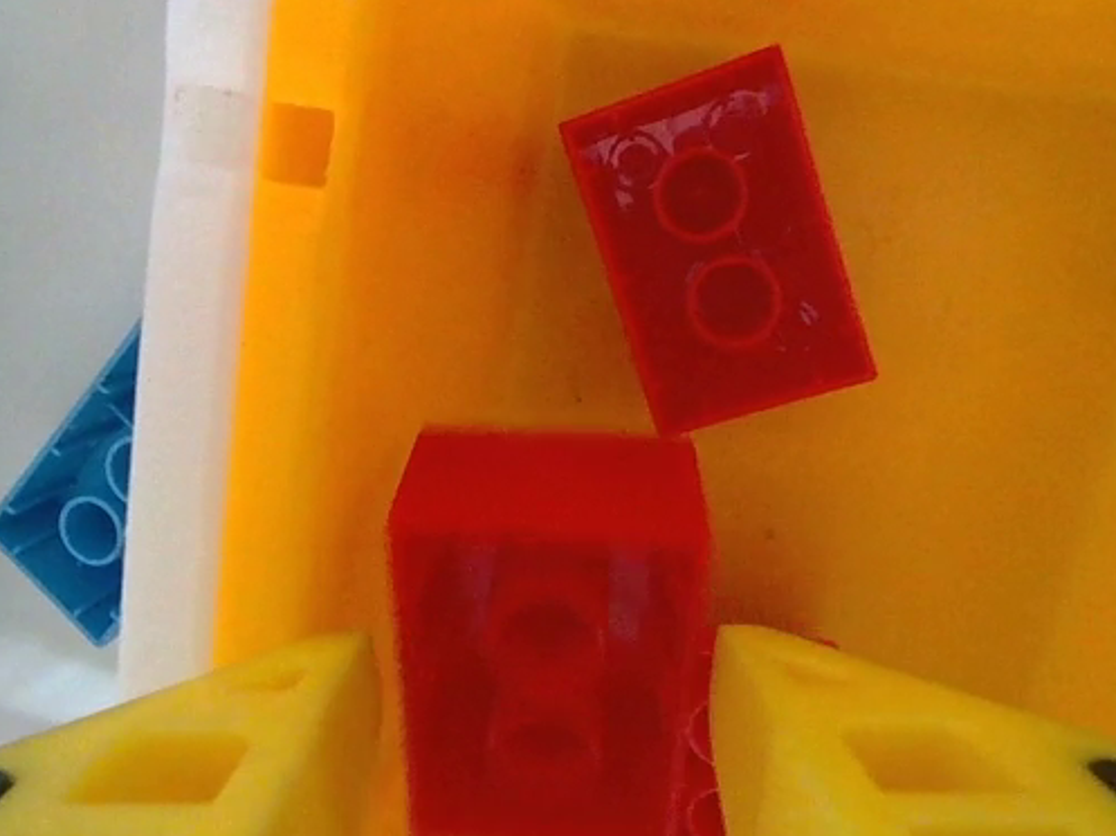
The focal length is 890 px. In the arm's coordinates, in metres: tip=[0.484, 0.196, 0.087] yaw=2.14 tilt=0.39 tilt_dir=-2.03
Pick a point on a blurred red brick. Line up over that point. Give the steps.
Blurred red brick: pixel (549, 634)
Going straight down, the gripper lands at: (540, 675)
Offset right in the image ~ 0.002 m
Offset up in the image ~ 0.007 m
Image right, in the arm's axes = (cos(yaw), sin(yaw)) = (cos(2.14), sin(2.14)) = (-0.539, 0.842)
Image up, in the arm's axes = (-sin(yaw), cos(yaw)) = (-0.842, -0.539)
Move = offset right * image right + offset up * image up = 0.002 * (-0.539, 0.842) + 0.007 * (-0.842, -0.539) = (-0.007, -0.002) m
New position = tip + move = (0.484, 0.196) + (-0.007, -0.002) = (0.477, 0.194) m
Length of the move = sqrt((-0.007)**2 + (-0.002)**2) = 0.007 m
Lined up before moving (within 0.02 m)? 0.007 < 0.02, so yes
